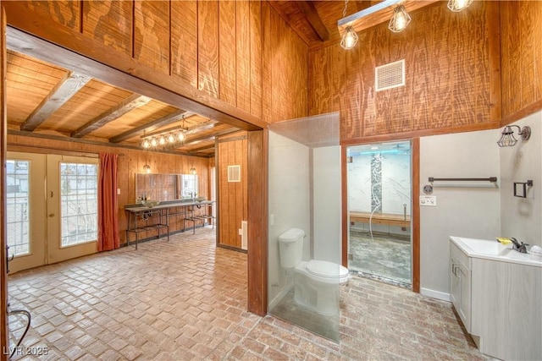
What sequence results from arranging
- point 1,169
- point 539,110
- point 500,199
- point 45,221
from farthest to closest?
point 45,221 > point 500,199 > point 539,110 > point 1,169

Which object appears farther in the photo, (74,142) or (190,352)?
(74,142)

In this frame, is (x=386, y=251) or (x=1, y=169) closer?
(x=1, y=169)

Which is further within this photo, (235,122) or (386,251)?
(386,251)

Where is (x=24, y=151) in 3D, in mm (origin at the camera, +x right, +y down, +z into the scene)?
(-4236, -496, 3490)

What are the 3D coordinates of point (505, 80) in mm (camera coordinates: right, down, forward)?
(2506, -1070, 2170)

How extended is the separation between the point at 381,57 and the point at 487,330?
3181 millimetres

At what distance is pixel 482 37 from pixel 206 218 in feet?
23.7

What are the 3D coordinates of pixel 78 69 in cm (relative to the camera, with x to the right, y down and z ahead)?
(-103, -59, 109)

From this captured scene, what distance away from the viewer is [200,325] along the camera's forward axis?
2.07 metres

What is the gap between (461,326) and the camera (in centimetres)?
202

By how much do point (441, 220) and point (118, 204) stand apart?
608 centimetres

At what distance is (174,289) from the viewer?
2.79 meters

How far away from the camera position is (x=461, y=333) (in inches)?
75.7

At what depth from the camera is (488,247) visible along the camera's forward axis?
2021 millimetres

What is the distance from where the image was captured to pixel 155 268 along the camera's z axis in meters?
3.50

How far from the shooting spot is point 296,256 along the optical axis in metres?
2.32

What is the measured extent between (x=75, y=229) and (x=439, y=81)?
6.61 meters

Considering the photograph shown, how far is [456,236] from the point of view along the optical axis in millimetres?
2420

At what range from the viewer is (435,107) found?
8.29 ft

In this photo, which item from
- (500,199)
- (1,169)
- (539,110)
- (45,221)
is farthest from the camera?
(45,221)

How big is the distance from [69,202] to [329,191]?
501cm

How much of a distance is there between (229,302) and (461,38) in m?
4.22
